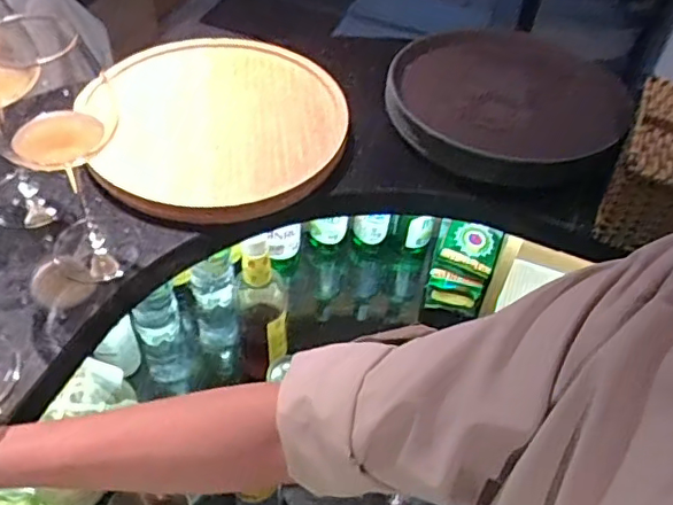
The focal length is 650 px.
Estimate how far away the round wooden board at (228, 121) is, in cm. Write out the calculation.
Endpoints: (74, 108), (349, 108)
Real size ≈ 29.9 cm
Size in pixels = 349 - 74 = 275 px
Distance from the camera = focal length × real size / size in pixels = 650 × 29.9 / 275 = 70.7 cm
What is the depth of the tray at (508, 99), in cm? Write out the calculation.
Endpoints: (385, 83), (631, 123)
Real size ≈ 29.0 cm
Size in pixels = √((631 - 385)² + (123 - 83)²) = 249 px
Distance from the camera = focal length × real size / size in pixels = 650 × 29.0 / 249 = 75.7 cm
